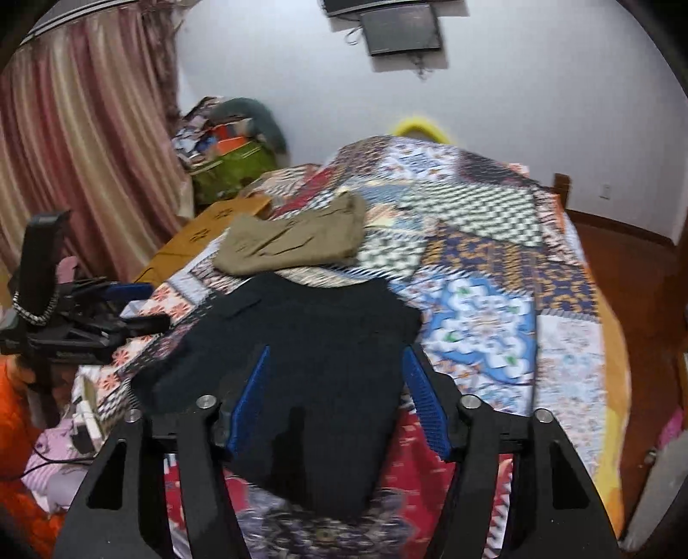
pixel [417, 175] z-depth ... 24 in
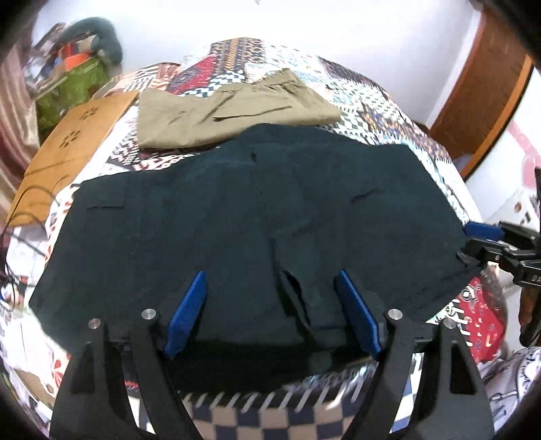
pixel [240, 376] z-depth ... 4 in
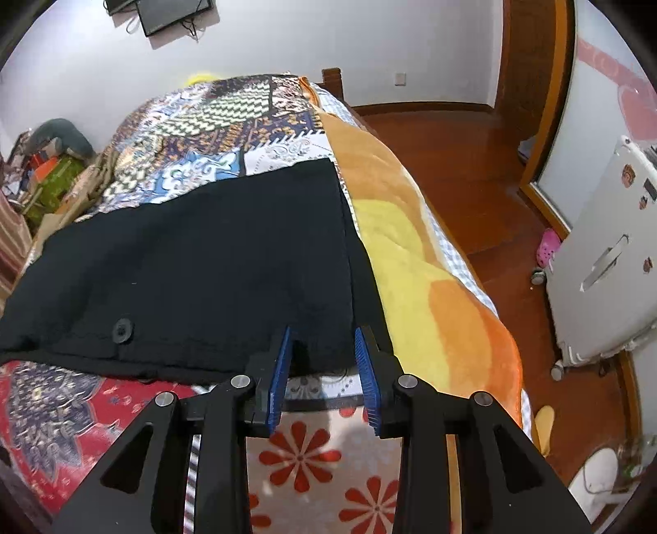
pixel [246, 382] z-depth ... 3 in
